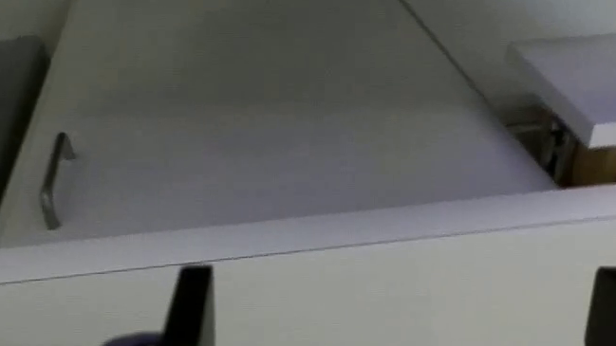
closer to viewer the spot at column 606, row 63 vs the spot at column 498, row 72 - The spot at column 606, row 63.
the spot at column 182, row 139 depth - 0.638 metres.
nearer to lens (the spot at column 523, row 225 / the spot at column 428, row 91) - The spot at column 523, row 225.
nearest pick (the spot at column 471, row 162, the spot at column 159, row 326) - The spot at column 159, row 326.
